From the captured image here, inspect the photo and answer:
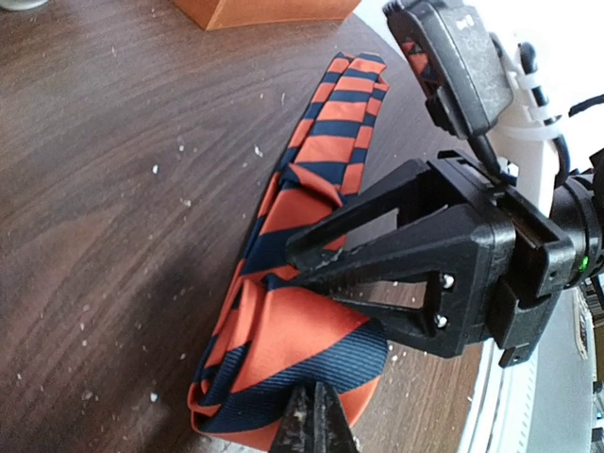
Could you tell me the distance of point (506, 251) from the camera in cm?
9.3

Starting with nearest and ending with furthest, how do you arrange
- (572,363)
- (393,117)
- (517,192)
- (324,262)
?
1. (517,192)
2. (324,262)
3. (393,117)
4. (572,363)

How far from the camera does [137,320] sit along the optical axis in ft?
0.383

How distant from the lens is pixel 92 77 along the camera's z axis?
0.143m

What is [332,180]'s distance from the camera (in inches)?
8.11

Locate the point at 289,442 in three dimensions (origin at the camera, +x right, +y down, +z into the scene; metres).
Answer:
(-0.005, 0.047, 0.062)

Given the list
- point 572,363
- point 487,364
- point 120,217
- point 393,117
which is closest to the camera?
point 120,217

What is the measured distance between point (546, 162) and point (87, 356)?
0.628 feet

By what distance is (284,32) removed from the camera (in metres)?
0.275

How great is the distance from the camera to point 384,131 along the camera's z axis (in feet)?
0.953

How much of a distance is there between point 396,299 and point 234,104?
0.561 feet

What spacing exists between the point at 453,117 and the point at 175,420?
155 millimetres

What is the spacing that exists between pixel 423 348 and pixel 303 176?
113 mm

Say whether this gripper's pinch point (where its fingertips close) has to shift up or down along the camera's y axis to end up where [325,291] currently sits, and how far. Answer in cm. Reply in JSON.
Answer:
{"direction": "up", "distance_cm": 3.1}

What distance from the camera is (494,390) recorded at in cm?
23.1

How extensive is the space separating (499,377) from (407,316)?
8.11 inches

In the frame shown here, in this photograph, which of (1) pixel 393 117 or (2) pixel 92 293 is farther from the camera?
(1) pixel 393 117

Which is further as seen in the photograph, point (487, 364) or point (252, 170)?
point (487, 364)

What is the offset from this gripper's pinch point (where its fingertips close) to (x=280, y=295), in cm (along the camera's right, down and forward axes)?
(-1.0, -3.4, 0.4)

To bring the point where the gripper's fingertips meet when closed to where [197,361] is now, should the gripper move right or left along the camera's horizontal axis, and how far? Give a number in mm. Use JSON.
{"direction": "left", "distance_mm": 50}

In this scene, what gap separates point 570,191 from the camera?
113 millimetres

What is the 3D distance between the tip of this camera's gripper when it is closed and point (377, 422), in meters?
0.093

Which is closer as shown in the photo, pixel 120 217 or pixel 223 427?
pixel 223 427

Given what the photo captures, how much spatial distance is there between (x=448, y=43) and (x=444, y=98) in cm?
1.8

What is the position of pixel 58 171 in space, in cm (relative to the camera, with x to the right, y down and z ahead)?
(-12.1, -3.1, 11.7)

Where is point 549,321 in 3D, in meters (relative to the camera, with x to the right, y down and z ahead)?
(0.353, 0.127, 0.367)

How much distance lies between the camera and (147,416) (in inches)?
4.02
